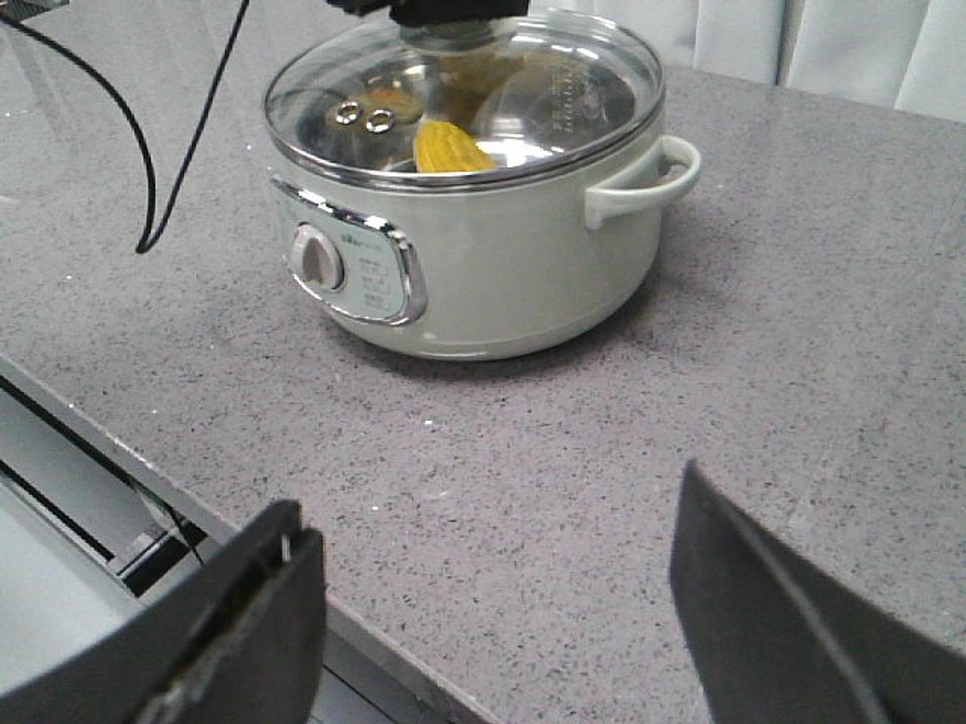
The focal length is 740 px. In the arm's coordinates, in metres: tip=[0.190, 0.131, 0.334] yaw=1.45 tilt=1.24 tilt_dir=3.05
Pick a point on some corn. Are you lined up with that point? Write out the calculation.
Corn: pixel (444, 150)
Going straight down, the gripper lands: below the picture
Gap right in the picture ≈ -0.036 m
Gap up in the picture ≈ 0.383 m
Picture right, in the arm's axes = (cos(yaw), sin(yaw)) = (cos(1.45), sin(1.45)) = (0.121, 0.993)
Picture up, in the arm's axes = (-sin(yaw), cos(yaw)) = (-0.993, 0.121)
Move = gap right × picture right + gap up × picture up = -0.036 × (0.121, 0.993) + 0.383 × (-0.993, 0.121) = (-0.385, 0.011) m
Goal = tip + move = (0.190, 0.131) + (-0.385, 0.011) = (-0.195, 0.142) m
Length of the move = √((-0.385)² + 0.011²) = 0.385 m
Lined up (within 0.02 m)? 0.385 ≥ 0.02, so no
